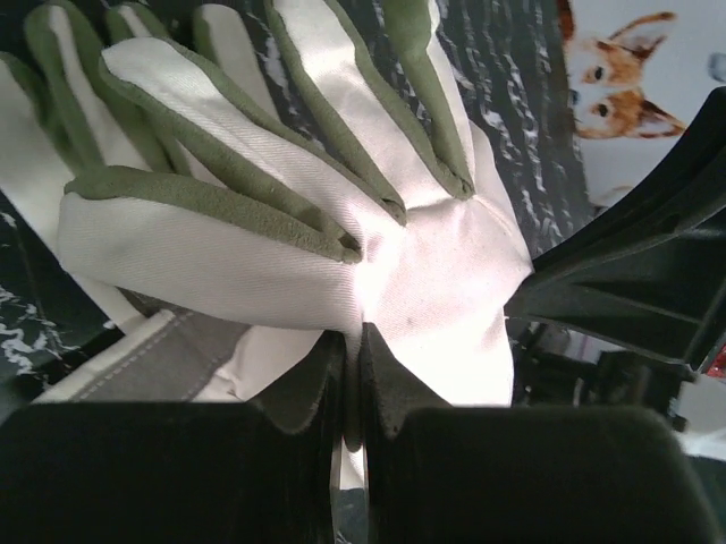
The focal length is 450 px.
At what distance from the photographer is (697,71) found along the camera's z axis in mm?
496

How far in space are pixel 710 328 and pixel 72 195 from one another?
0.226 meters

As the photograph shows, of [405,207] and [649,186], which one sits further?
[649,186]

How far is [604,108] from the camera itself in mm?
579

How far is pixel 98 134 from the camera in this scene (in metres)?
0.185

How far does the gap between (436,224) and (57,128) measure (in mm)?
163

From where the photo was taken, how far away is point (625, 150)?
59.3cm

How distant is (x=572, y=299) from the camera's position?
0.658 ft

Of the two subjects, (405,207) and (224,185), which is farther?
(405,207)

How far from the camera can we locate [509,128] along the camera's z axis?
1.445 ft

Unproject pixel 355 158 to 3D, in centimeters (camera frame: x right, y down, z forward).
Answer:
(0.0, -3.8, 14.2)

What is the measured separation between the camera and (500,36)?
415mm

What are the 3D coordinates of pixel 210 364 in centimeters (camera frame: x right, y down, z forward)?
(-7.7, 4.8, 23.9)

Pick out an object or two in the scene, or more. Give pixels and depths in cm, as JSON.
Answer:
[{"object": "fabric", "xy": [284, 227], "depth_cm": 11.9}]

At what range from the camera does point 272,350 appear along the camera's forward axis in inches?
10.52

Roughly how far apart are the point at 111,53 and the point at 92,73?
9.3 cm

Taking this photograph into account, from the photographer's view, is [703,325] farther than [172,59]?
Yes
